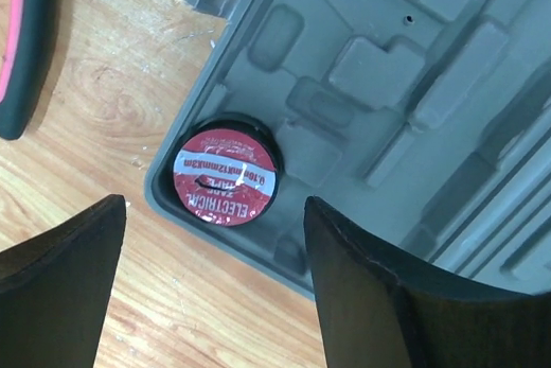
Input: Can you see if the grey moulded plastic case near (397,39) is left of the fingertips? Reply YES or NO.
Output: NO
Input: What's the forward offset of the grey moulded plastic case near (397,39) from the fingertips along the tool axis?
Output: 4.6 centimetres
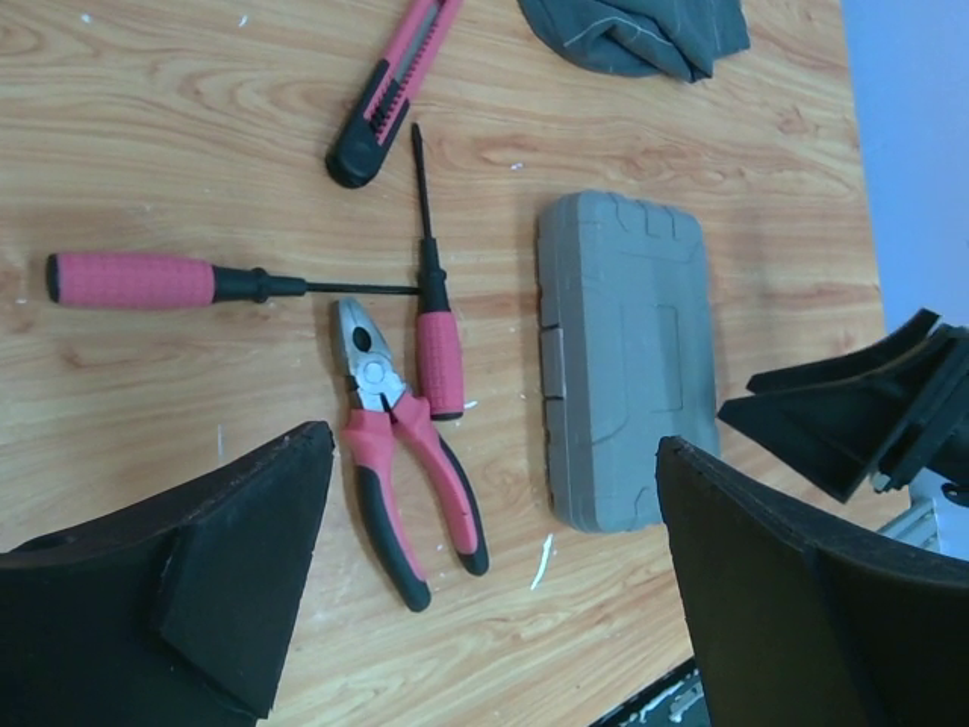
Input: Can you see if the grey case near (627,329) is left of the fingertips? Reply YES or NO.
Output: NO
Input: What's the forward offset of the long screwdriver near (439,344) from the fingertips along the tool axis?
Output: 12.1 centimetres
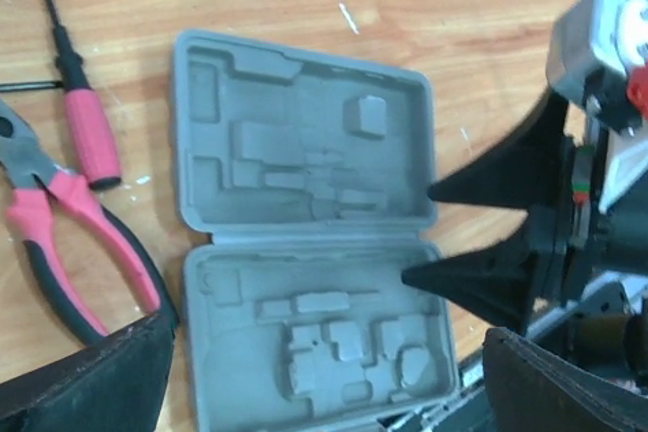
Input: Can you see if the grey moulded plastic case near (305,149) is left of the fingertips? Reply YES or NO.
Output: YES
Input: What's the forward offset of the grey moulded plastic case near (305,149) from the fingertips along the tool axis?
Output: 22.5 centimetres
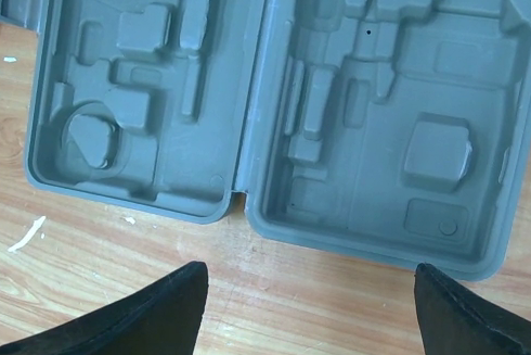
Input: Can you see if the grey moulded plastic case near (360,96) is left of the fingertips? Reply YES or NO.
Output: NO
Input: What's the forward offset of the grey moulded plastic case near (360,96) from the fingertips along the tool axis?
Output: 9.9 centimetres
